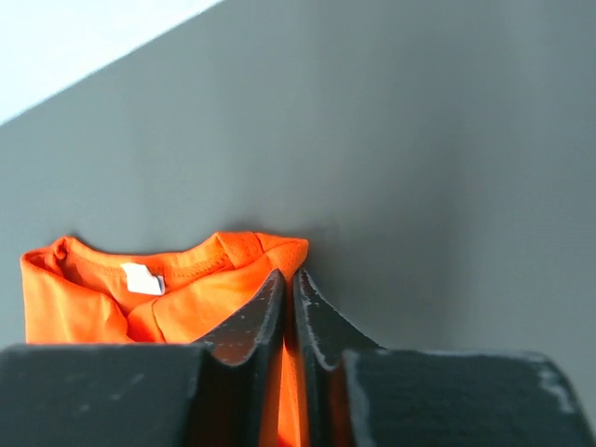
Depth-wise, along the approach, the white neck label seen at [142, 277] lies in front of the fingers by 23 millimeters.
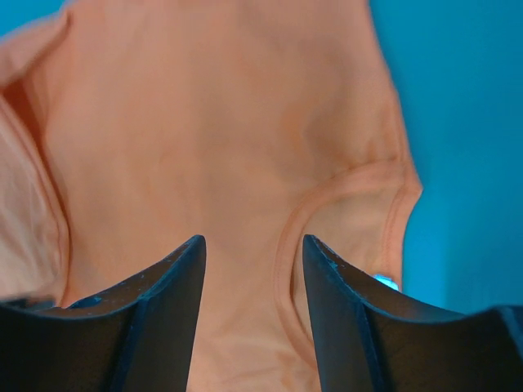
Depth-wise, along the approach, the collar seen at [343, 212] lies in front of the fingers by 50 millimeters.
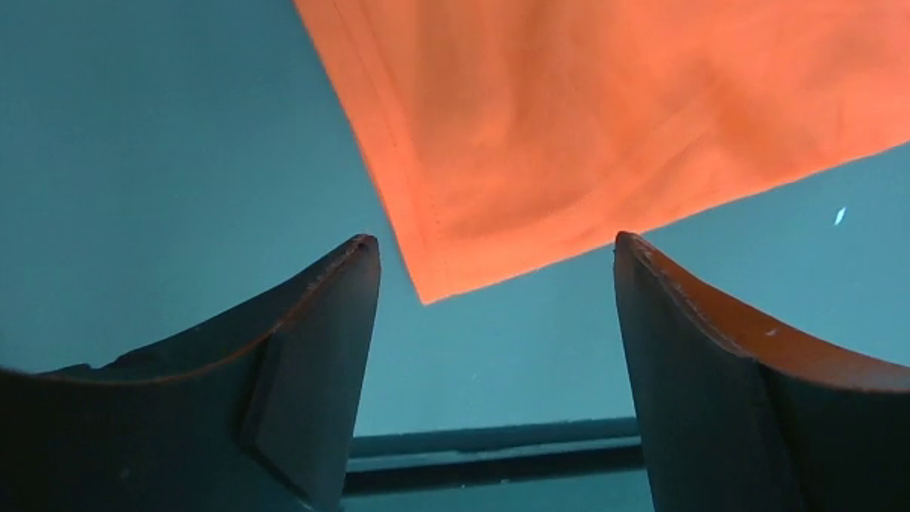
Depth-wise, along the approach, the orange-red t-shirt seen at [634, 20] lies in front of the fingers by 84 millimeters.
